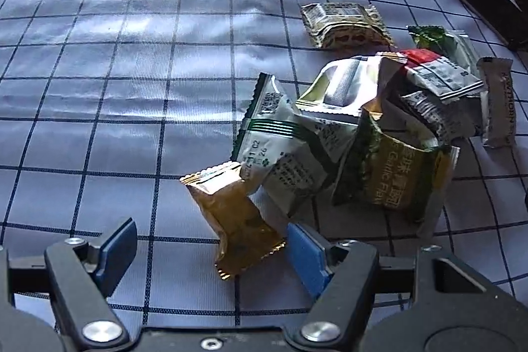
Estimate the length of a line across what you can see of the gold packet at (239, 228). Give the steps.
True span ~ 5.0 cm
Edges: (214, 166), (254, 264)
Apparent span = sqrt((254 - 214)**2 + (264 - 166)**2) = 106 px
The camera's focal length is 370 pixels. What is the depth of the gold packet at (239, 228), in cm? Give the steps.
Depth = focal length * true span / apparent span = 370 * 5.0 / 106 = 17.5 cm
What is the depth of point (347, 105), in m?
0.203
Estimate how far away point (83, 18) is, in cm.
27.0
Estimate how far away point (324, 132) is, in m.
0.175
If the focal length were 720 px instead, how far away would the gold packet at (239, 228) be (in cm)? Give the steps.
Depth = focal length * true span / apparent span = 720 * 5.0 / 106 = 34.0 cm
